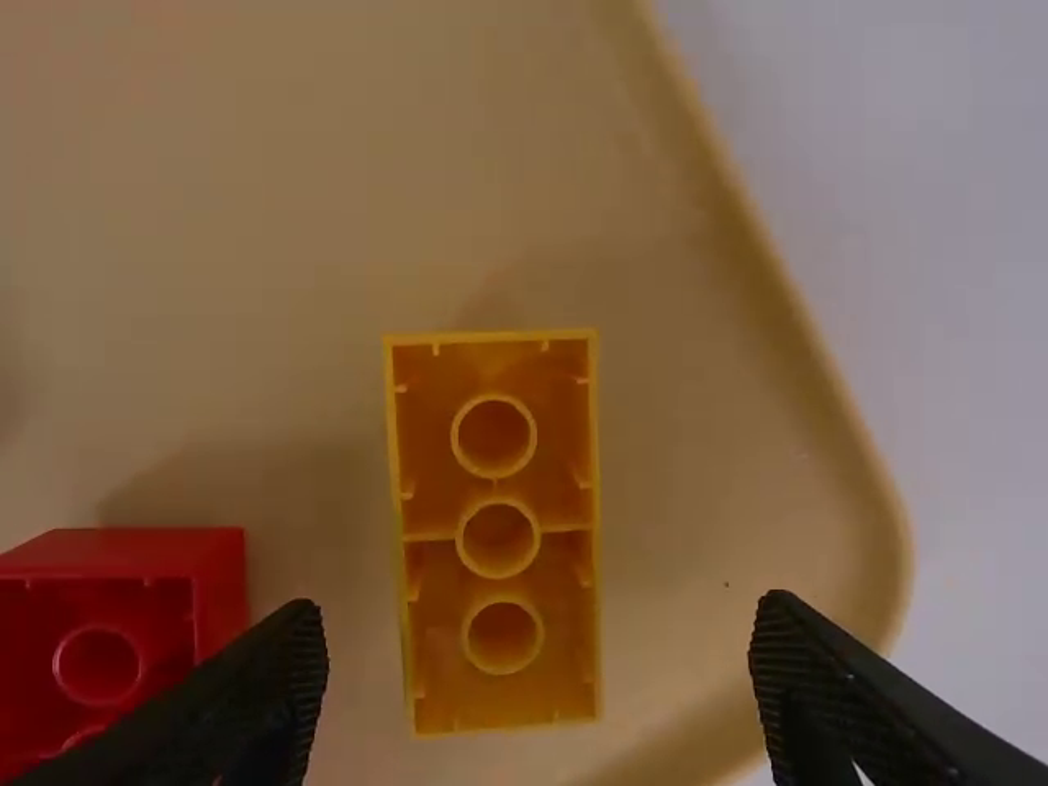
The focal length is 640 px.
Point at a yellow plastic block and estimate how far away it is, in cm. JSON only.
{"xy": [488, 410], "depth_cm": 10.1}
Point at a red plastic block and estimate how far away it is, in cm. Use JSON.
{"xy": [110, 613], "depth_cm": 9.7}
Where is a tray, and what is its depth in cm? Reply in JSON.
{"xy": [249, 189], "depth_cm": 11.2}
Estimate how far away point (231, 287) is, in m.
0.114
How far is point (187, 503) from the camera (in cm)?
11.7
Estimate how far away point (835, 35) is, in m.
0.120
